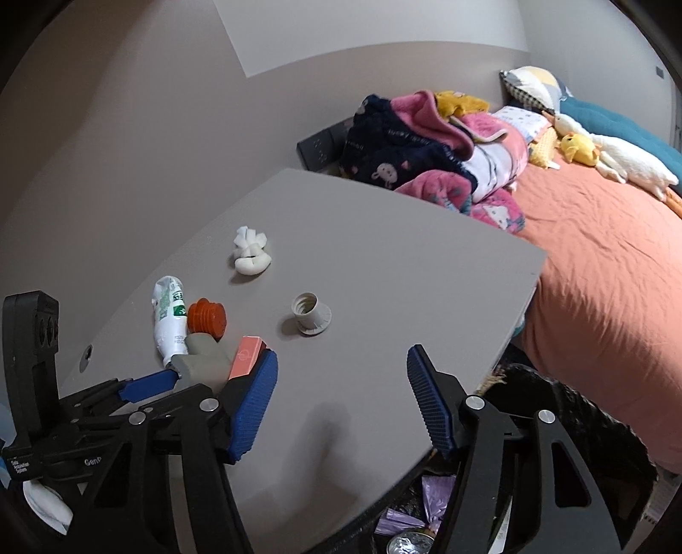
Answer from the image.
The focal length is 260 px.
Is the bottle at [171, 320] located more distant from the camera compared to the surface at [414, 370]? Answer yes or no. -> yes
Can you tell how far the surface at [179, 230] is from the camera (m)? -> It's about 0.41 metres away.
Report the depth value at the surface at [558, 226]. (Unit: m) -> About 0.54 metres.
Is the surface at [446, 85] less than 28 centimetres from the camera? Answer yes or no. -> no
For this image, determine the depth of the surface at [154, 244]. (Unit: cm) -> The depth is 39 centimetres.
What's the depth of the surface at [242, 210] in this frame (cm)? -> Looks like 43 centimetres.
